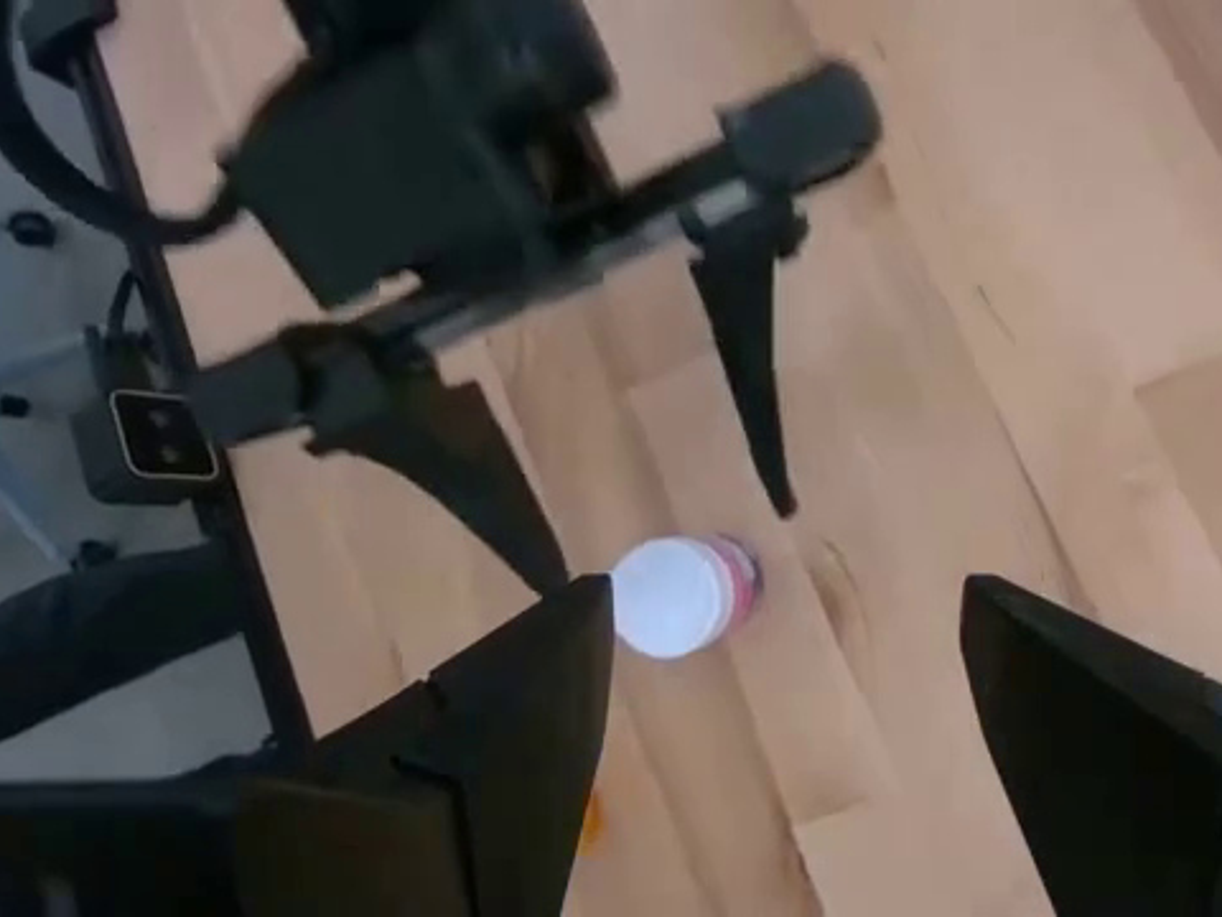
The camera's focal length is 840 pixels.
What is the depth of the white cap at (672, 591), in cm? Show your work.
Real span ≈ 3.7 cm
Edges: (668, 538), (677, 655)
Span in the image = √((677 − 668)² + (655 − 538)²) = 117 px
Depth = focal length × real span / span in the image = 840 × 3.7 / 117 = 26.6 cm
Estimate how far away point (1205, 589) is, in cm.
29.8
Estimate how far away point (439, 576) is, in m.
0.372
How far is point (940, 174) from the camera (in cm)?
33.1
